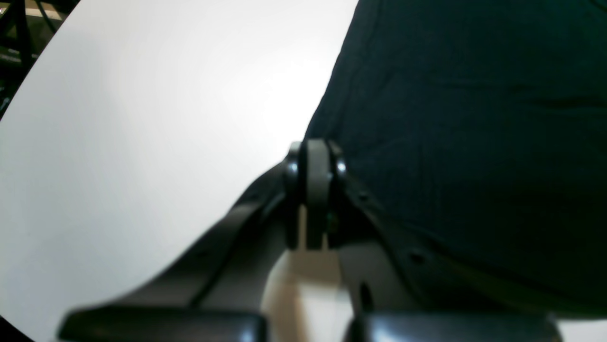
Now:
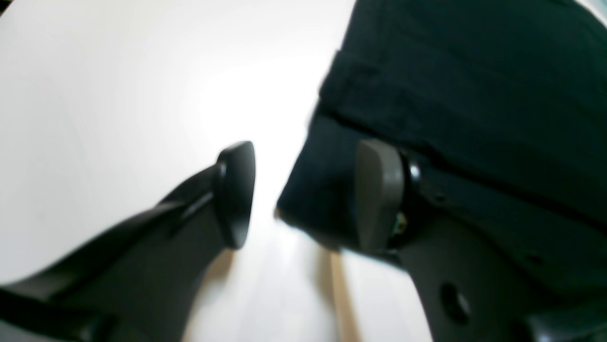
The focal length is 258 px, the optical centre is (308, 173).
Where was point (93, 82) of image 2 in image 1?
out of view
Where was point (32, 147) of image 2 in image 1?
[185, 24]
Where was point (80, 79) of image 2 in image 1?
out of view
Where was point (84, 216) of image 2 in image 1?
[227, 52]
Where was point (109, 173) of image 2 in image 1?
[234, 31]
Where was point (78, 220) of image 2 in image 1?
[224, 54]
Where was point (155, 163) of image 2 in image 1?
[259, 23]
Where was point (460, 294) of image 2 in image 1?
on the gripper
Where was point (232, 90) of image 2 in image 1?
out of view
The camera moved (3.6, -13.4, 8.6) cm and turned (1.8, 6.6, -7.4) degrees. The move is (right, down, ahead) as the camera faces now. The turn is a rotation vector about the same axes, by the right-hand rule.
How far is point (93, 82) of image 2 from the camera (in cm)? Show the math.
Match in image 1: out of view, so can't triangulate
Depth by eye ≈ 16.8 cm
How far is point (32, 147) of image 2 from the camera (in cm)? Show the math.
Match in image 1: (185, 24)
Lens distortion: too large to triangulate
Depth by eye ≈ 14.7 cm
